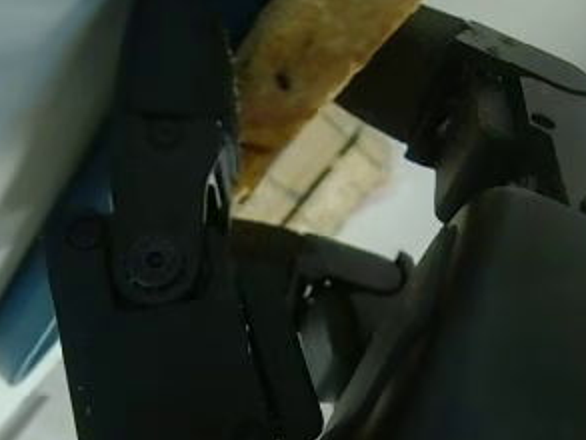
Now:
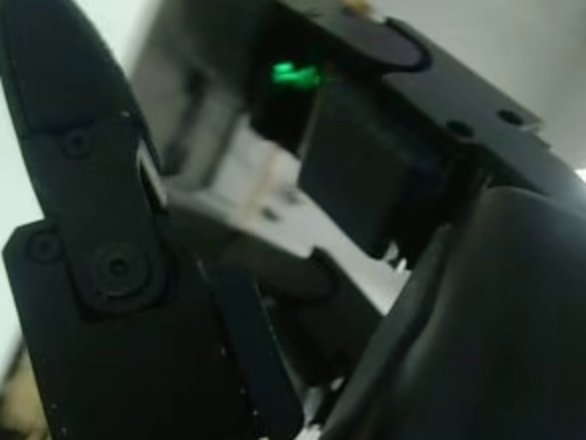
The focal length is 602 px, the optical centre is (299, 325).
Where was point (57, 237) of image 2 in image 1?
on the gripper
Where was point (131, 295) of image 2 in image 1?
on the gripper
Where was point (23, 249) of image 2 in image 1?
on the gripper
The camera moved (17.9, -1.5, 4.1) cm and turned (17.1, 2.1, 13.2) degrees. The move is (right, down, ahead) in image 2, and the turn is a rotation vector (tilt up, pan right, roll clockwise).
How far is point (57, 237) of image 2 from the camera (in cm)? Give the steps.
In image 1: it moves with the camera, so can't triangulate
Estimated depth ≈ 7.8 cm
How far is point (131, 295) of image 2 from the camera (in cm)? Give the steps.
In image 1: it moves with the camera, so can't triangulate
Estimated depth ≈ 7.6 cm
